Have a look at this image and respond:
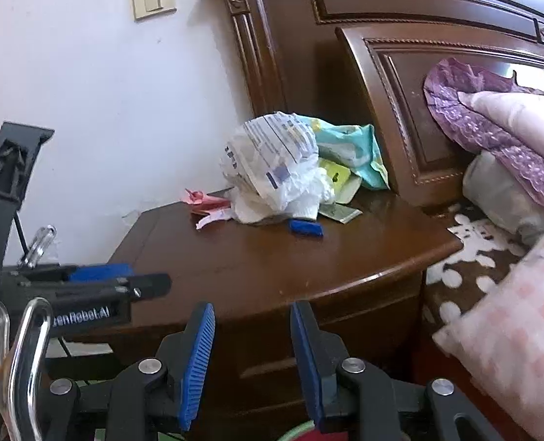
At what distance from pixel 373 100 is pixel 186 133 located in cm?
36.3

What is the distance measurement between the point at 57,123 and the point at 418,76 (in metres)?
0.73

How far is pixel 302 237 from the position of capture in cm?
35.8

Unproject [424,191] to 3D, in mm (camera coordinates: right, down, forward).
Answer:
(245, -47, 438)

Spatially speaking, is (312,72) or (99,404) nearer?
(99,404)

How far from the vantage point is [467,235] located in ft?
1.26

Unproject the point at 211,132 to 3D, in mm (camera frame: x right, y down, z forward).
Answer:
(-121, -178, 583)

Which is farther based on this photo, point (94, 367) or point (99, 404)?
point (94, 367)

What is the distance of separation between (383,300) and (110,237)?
59.4cm

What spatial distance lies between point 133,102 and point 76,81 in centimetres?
14.9

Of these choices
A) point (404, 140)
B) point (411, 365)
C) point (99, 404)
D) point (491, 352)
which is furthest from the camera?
point (404, 140)

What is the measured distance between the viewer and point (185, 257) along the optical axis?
1.219ft

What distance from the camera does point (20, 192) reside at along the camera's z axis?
10.5 cm

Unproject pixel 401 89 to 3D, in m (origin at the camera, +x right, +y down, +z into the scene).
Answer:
(0.221, -0.223, 0.444)

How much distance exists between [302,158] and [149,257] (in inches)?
9.69

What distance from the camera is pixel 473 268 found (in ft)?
1.06

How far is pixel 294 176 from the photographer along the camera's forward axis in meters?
0.37

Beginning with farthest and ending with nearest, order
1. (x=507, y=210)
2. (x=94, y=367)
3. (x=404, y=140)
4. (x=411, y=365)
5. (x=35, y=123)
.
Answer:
(x=94, y=367) > (x=35, y=123) > (x=404, y=140) > (x=411, y=365) > (x=507, y=210)

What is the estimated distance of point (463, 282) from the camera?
1.023 feet

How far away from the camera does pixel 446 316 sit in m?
0.29

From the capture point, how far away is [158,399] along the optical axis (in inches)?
2.49

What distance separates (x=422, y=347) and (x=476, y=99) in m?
0.42

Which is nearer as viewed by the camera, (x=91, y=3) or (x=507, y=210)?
(x=507, y=210)
